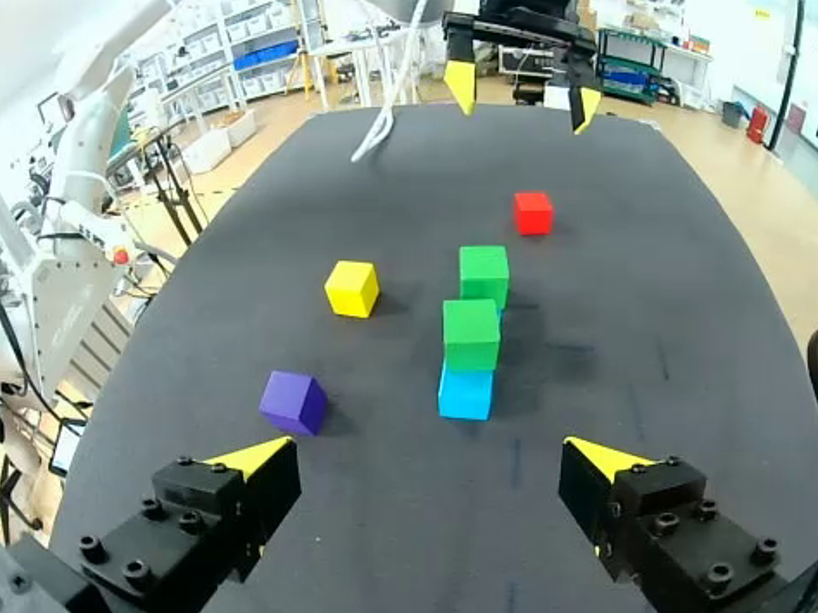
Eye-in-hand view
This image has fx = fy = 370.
1. Would you mind estimating how wide the blue cube seen at (x=463, y=389) is? Roughly is fine.
Looks like 0.03 metres.
2. Edge to edge, how wide is the green cube seen at (x=471, y=323)? Roughly is fine.
0.03 metres
